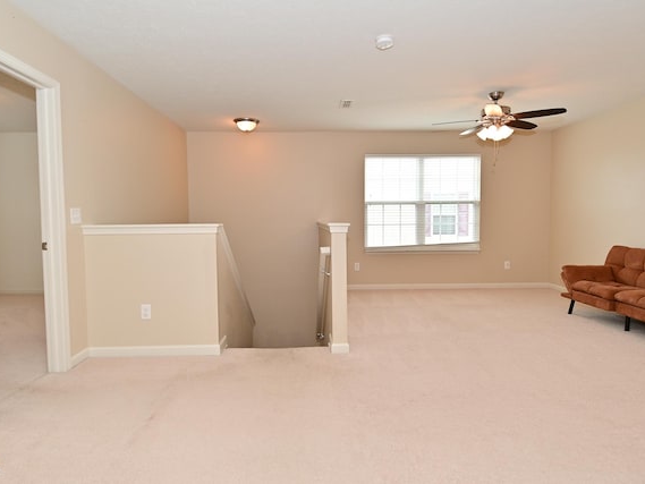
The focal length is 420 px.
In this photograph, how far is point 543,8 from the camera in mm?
2670

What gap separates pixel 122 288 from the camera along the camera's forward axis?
3364 mm

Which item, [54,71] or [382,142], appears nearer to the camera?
[54,71]

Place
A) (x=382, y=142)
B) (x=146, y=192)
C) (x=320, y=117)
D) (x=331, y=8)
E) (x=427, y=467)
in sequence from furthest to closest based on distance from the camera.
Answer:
(x=382, y=142) > (x=320, y=117) > (x=146, y=192) > (x=331, y=8) > (x=427, y=467)

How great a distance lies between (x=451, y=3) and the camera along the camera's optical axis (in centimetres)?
260

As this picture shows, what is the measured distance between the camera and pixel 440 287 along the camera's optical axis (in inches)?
258

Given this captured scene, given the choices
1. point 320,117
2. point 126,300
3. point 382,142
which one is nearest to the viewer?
point 126,300

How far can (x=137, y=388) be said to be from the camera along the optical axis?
2733 mm

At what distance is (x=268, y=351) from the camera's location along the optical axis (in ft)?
11.5

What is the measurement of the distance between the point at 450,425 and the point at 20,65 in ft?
10.9

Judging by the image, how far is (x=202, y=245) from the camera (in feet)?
11.1

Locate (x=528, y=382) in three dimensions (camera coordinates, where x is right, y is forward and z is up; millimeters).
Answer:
(1390, 2836, -948)

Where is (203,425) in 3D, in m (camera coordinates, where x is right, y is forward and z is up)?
(-0.64, 2.23, -0.99)

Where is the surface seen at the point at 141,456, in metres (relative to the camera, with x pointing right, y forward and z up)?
(-0.85, 1.94, -1.01)

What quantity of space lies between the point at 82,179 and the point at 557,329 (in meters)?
4.53

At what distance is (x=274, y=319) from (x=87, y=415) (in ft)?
14.0

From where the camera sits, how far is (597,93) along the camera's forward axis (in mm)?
4515

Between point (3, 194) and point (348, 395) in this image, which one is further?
point (3, 194)

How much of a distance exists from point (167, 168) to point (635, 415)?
5213 mm

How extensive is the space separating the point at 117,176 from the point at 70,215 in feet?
2.89

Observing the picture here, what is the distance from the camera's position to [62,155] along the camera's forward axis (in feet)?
9.84

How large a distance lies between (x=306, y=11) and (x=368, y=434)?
2.54 meters
